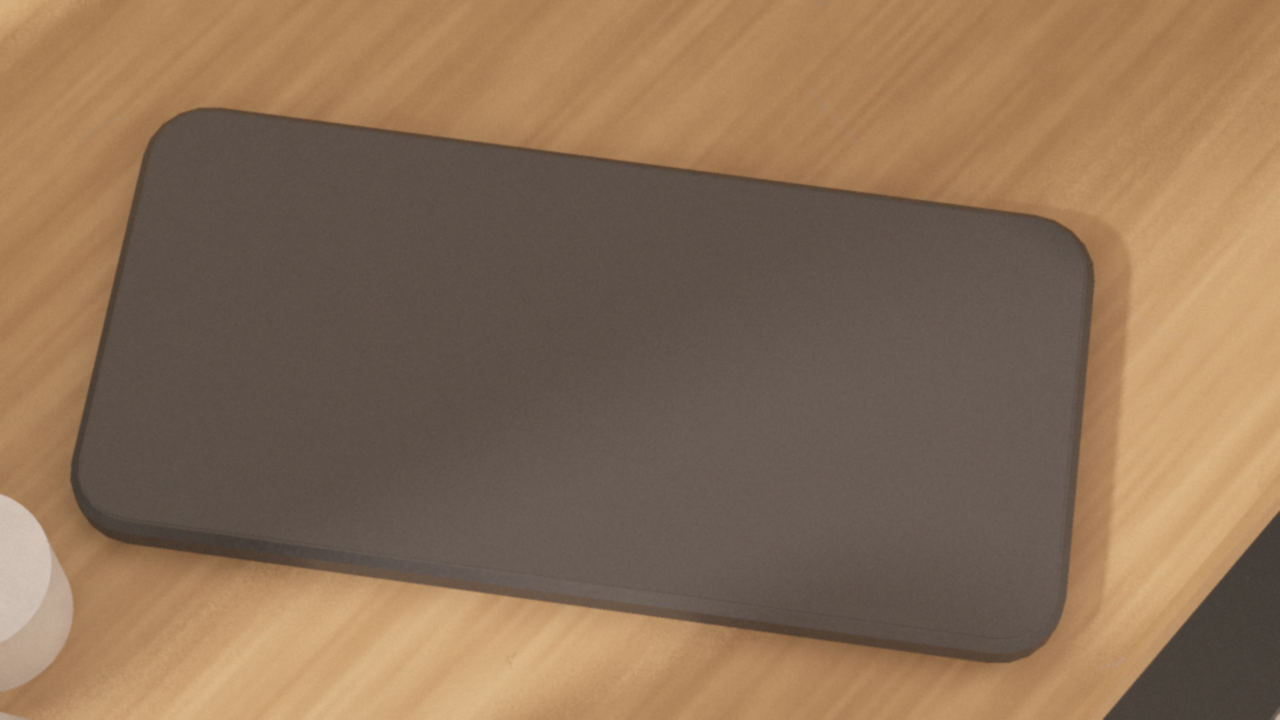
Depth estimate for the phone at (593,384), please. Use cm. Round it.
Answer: 49 centimetres.
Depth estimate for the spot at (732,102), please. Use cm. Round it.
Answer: 52 centimetres.
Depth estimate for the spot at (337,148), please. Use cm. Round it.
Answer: 50 centimetres.
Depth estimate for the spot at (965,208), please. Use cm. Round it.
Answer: 50 centimetres.
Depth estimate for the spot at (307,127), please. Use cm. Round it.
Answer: 51 centimetres.
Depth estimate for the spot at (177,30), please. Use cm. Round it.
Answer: 52 centimetres.
